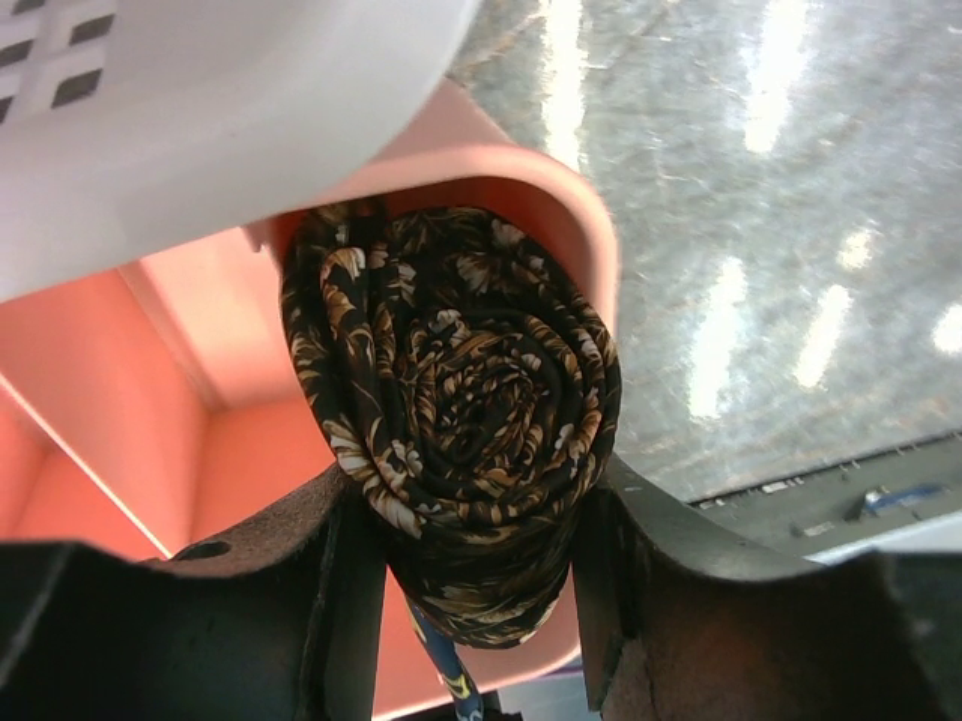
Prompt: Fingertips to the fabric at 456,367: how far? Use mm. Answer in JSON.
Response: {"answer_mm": 49}

